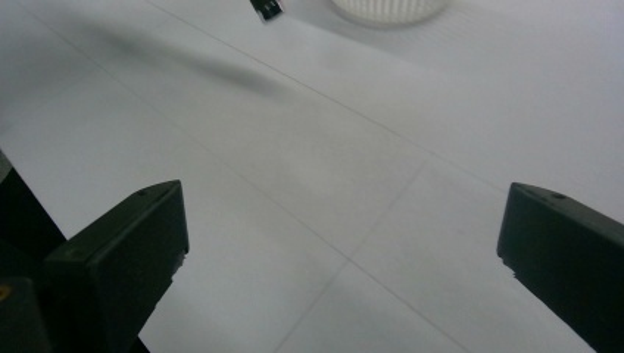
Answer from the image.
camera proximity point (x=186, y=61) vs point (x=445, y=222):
point (x=445, y=222)
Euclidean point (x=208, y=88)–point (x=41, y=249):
171mm
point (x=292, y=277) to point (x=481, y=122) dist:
167mm
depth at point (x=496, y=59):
253mm
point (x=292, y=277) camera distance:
187mm
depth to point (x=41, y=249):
225mm
